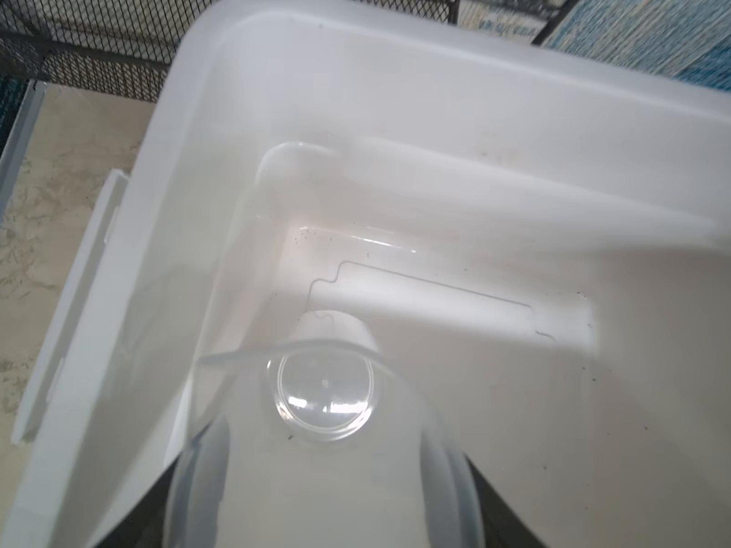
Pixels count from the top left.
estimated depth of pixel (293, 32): 11.0cm
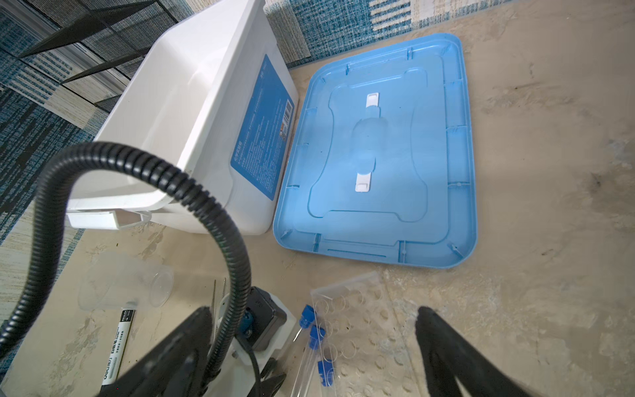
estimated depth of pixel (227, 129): 25.4cm
